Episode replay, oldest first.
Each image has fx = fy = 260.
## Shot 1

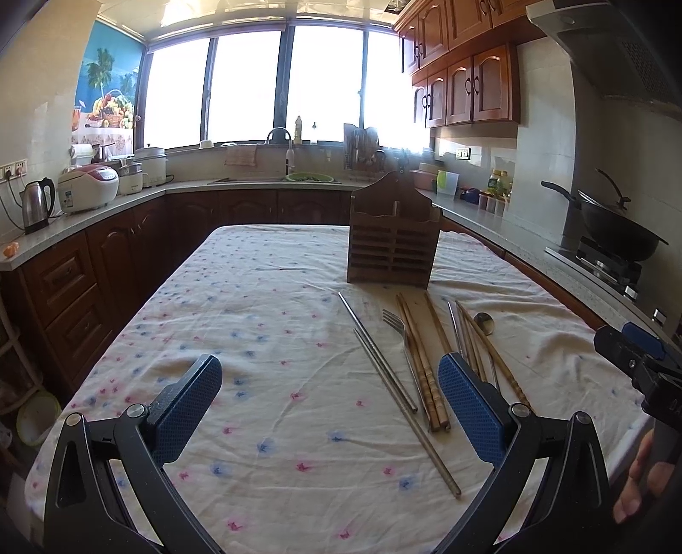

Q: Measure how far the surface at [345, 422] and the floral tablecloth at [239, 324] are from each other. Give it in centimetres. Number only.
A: 17.9
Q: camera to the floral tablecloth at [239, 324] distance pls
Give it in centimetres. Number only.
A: 30.9
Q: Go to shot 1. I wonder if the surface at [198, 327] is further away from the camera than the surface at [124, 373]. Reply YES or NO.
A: YES.
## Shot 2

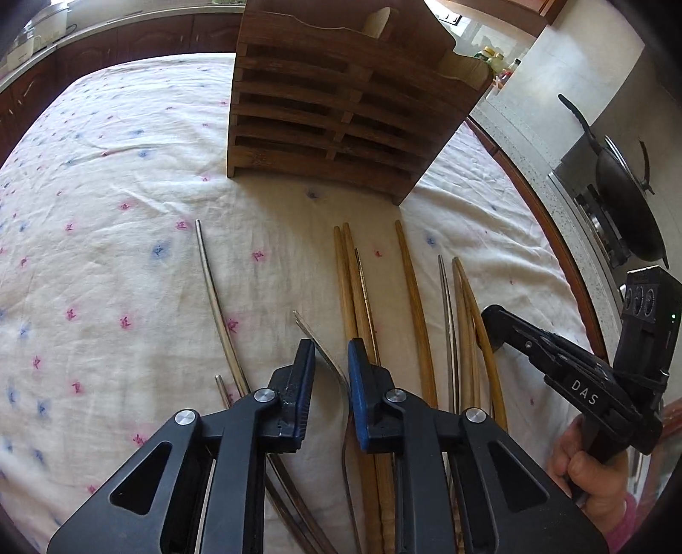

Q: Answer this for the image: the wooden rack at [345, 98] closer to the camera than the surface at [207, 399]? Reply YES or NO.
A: NO.
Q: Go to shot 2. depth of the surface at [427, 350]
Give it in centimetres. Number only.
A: 14.7
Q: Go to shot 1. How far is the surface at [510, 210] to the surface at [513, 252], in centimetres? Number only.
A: 51.6
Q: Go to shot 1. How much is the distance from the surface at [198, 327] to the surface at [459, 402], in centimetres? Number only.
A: 29.5
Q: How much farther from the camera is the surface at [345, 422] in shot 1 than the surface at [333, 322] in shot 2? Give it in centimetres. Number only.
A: 5.5
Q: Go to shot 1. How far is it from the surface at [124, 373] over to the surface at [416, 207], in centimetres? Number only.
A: 48.8
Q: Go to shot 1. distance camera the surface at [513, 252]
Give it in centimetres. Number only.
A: 58.7
